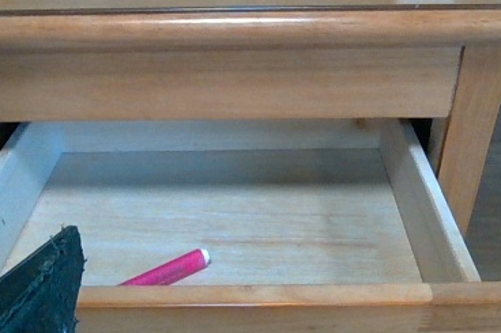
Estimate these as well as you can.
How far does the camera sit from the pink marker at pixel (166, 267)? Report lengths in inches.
16.6

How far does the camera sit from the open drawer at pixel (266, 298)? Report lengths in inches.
11.0

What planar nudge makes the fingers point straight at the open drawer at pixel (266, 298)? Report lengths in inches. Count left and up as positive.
[+0.0, -5.9]

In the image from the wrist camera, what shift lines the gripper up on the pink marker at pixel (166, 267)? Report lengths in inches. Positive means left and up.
[+2.9, -9.5]

